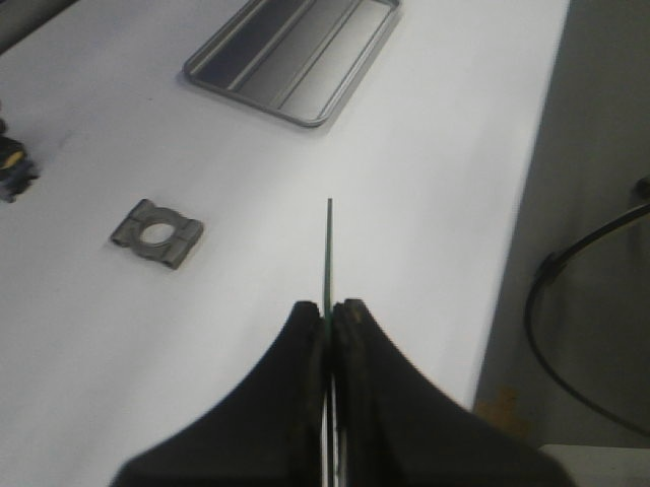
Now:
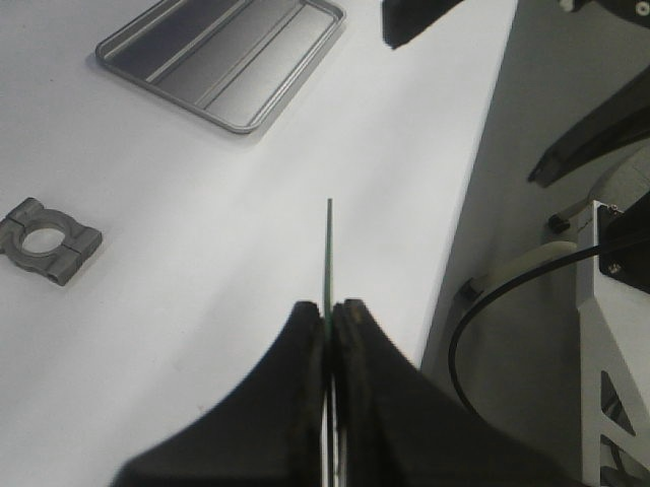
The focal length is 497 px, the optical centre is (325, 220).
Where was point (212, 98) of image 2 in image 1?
[285, 98]
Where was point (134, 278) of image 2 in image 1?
[233, 260]
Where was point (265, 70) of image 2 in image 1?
[330, 66]
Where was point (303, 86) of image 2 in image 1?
[365, 77]
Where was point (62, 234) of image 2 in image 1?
[172, 227]
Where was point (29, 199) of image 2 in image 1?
[144, 200]
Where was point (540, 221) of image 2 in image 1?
[626, 187]
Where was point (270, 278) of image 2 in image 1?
[348, 255]
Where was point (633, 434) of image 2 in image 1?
out of view
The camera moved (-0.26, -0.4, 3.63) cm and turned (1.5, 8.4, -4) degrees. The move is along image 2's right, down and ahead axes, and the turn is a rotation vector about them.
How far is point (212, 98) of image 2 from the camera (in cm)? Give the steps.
In image 1: (285, 98)
Lens distortion: small
With the camera's turn undone = (285, 98) rotated by (-1.5, -8.4, 4) degrees = (219, 104)
Disparity in x = 219 - 212 = 7 px, too small to triangulate
Estimated depth ≈ 41.9 cm
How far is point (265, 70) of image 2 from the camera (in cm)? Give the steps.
In image 1: (330, 66)
Lens distortion: small
With the camera's turn undone = (330, 66) rotated by (-1.5, -8.4, 4) degrees = (267, 77)
Disparity in y = 77 - 70 = 7 px, too small to triangulate
Estimated depth ≈ 46.0 cm
